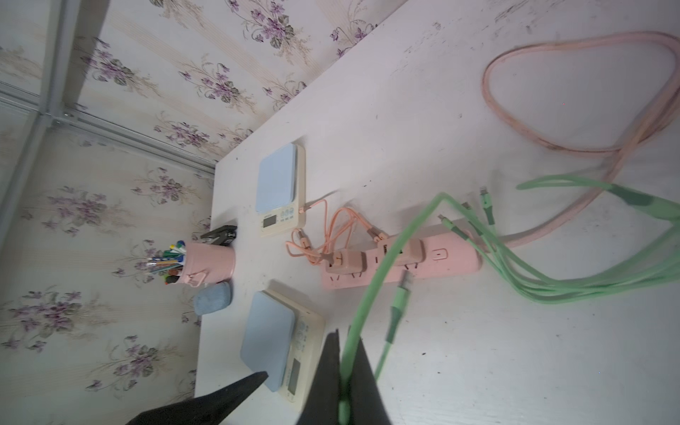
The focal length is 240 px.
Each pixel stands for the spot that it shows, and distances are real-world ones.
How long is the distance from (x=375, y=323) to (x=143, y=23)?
664mm

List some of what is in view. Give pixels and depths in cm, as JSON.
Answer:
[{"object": "pink power strip", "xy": [441, 265], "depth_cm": 28.1}]

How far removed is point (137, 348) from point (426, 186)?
778 mm

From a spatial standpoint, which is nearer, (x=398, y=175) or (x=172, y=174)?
(x=398, y=175)

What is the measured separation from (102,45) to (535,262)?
2.676ft

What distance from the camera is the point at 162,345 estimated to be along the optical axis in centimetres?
64.1

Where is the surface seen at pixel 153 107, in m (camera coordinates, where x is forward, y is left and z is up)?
(0.626, 0.498, 0.254)

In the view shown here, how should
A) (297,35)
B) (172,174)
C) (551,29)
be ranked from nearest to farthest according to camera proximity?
1. (551,29)
2. (297,35)
3. (172,174)

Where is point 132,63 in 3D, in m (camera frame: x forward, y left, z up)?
(0.524, 0.464, 0.303)

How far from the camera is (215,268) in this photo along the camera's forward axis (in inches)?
22.62

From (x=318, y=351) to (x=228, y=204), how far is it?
0.495 m

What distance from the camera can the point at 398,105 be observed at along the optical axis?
39.6cm

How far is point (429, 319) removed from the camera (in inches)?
11.75

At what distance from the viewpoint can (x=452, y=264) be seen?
0.275 meters

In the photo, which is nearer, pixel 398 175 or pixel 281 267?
pixel 398 175

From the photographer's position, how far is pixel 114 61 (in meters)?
0.514

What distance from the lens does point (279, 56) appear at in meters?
0.542

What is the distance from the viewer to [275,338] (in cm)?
41.4
